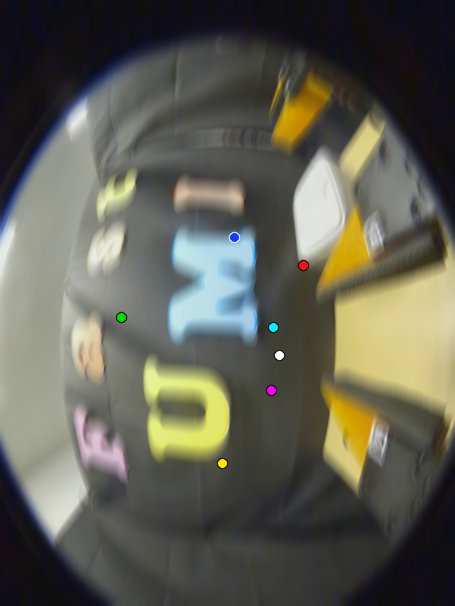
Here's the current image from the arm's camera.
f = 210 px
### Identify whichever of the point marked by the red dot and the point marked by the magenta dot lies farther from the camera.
point marked by the red dot

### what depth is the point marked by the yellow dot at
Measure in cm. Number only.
54.4

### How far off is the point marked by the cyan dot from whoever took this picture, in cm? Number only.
65.2

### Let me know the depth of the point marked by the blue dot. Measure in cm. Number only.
67.5

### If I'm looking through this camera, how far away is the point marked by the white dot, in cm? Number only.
63.3

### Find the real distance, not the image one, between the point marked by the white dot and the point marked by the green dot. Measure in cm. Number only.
64.7

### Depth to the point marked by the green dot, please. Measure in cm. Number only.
63.6

